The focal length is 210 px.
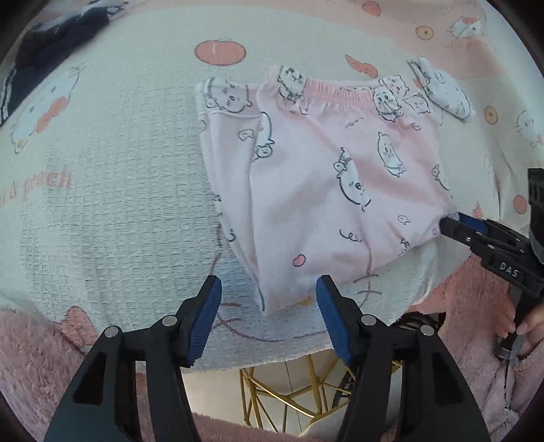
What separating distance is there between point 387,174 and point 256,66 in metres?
0.169

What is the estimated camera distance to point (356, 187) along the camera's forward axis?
14.8 cm

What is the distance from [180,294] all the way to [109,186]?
0.102 m

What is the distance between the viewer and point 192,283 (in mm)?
136

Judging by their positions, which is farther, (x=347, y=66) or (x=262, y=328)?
(x=347, y=66)

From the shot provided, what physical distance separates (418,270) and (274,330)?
0.172 m

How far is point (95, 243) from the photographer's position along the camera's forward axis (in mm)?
121

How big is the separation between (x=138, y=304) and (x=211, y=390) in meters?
0.999

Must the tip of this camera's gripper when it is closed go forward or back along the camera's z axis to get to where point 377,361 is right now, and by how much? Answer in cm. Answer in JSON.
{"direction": "back", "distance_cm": 7.7}

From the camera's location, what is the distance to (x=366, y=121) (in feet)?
0.564

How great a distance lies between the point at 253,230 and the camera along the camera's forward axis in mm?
134

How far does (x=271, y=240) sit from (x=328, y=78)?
20.4 cm

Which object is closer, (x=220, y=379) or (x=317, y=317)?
(x=317, y=317)

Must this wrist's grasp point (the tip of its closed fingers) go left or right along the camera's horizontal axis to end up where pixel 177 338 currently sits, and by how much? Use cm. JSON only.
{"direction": "left", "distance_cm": 3.6}

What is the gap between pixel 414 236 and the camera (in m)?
0.156

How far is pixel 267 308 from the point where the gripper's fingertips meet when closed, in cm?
2.0

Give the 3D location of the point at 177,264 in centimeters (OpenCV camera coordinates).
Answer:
(-6.3, 2.7, 13.5)

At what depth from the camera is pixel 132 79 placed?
141 millimetres

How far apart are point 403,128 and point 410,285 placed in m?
0.175

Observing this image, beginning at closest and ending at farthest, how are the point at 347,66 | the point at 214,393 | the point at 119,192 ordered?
1. the point at 119,192
2. the point at 347,66
3. the point at 214,393

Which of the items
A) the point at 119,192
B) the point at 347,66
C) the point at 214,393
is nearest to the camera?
the point at 119,192

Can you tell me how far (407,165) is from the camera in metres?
0.172

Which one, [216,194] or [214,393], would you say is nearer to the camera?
[216,194]

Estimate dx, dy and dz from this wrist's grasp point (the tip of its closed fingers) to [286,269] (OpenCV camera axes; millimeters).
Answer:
(12, -7, 1)

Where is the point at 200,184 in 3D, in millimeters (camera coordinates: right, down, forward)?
(-49, -30, 146)

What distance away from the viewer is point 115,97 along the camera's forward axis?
136 mm

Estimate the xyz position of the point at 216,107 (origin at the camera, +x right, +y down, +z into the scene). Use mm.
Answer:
(-42, -96, 148)
